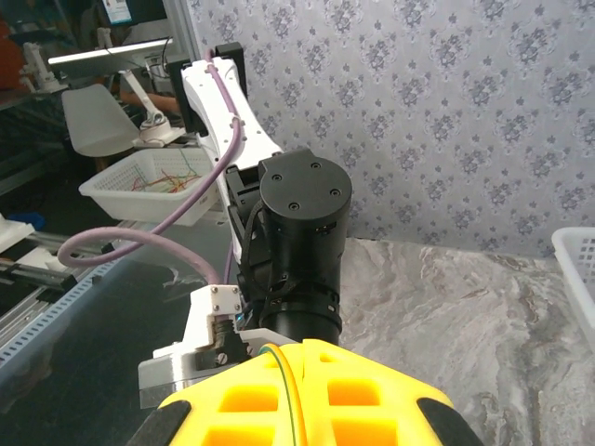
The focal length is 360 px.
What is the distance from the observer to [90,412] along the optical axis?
527 millimetres

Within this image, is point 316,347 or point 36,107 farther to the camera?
point 36,107

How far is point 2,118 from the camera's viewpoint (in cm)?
303.3

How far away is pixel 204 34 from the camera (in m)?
0.717

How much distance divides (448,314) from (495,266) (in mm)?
155

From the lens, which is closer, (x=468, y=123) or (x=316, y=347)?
(x=316, y=347)

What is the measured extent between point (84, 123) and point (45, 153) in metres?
0.980

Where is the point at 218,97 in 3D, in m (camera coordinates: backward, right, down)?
(-0.383, -0.084, -0.134)

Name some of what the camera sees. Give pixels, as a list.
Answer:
- cables [288,391]

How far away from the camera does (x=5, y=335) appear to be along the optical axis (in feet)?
2.232

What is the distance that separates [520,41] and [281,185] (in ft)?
1.756

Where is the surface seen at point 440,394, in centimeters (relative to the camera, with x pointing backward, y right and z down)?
(-6.5, 2.5, 3.1)

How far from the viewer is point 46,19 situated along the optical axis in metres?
3.044

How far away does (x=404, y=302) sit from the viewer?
621mm

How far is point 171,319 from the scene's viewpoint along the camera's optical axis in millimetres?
660

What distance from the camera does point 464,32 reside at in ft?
1.846

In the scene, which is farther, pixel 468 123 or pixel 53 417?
pixel 468 123

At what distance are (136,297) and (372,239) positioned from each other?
527 millimetres
